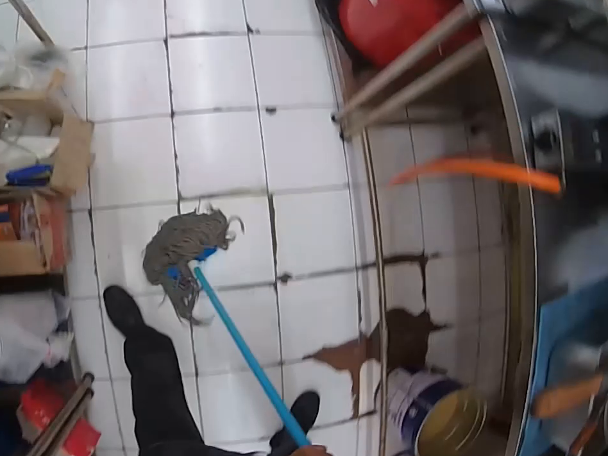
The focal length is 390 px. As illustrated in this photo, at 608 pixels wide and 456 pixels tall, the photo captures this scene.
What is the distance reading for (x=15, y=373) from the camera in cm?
63.7

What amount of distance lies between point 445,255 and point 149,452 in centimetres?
130.1

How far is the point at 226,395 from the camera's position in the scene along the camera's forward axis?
4.264 feet

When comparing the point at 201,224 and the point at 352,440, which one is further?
the point at 352,440

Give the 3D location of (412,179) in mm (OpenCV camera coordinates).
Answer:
(436, -184, 1511)

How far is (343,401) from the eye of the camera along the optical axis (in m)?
1.410

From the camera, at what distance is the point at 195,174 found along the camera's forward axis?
1.283 meters

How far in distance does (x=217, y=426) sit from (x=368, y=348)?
2.054ft

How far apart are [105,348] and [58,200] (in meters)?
0.554

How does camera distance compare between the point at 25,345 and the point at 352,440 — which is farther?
the point at 352,440

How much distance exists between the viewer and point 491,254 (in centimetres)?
157.5

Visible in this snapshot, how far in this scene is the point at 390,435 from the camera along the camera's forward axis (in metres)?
1.506

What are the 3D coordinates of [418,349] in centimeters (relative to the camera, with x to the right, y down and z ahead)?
(48.9, 49.3, 152.3)

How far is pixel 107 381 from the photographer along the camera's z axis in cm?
117.1

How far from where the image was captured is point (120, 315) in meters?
1.176

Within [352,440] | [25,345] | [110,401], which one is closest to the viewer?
[25,345]

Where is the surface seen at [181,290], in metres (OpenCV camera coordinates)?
(-0.400, 0.209, 1.245)

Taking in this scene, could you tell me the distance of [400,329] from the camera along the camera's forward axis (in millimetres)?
1497

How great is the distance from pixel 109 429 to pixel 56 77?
1208mm

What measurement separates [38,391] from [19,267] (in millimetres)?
428

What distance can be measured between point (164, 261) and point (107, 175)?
35.6 cm

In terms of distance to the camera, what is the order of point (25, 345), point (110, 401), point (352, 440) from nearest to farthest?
point (25, 345)
point (110, 401)
point (352, 440)
